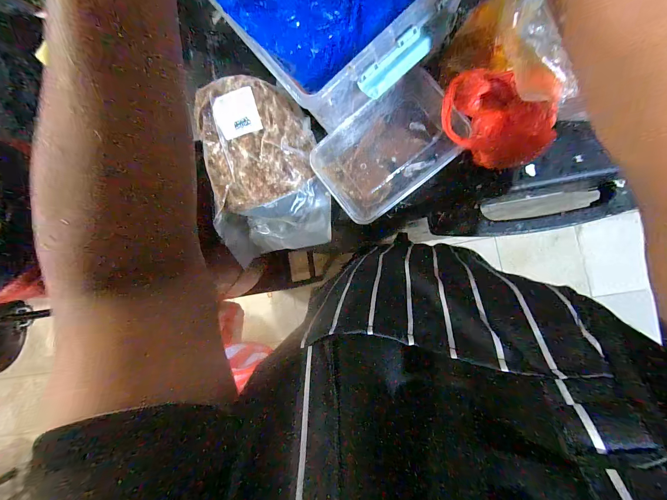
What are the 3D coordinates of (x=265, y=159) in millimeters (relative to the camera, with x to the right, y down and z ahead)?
(-85, -114, 355)

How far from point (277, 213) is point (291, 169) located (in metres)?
0.06

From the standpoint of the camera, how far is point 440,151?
325mm

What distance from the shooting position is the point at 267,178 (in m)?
0.37

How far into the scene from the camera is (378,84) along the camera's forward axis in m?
0.28

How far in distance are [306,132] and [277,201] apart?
100 mm

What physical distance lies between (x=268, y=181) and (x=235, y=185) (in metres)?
0.05

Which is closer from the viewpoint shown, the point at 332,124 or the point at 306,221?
the point at 332,124

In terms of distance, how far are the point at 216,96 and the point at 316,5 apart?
0.15 m

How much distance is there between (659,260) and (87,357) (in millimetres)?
373

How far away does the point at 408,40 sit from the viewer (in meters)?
0.26

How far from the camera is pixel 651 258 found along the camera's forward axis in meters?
0.20

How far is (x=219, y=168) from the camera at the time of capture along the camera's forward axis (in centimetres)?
37.4

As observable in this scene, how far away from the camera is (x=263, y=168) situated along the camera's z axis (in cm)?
36.0

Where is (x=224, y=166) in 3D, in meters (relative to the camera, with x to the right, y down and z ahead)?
(-0.144, -0.109, 0.371)

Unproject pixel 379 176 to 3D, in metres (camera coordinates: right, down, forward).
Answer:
(0.060, -0.097, 0.373)

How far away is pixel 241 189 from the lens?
0.38 m

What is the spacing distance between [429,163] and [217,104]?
0.870 feet

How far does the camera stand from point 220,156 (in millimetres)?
365

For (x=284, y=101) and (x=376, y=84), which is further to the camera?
(x=284, y=101)

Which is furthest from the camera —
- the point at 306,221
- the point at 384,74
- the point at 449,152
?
the point at 306,221

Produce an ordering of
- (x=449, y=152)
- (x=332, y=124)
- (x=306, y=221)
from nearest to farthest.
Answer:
(x=449, y=152)
(x=332, y=124)
(x=306, y=221)

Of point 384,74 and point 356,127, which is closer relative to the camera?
point 384,74
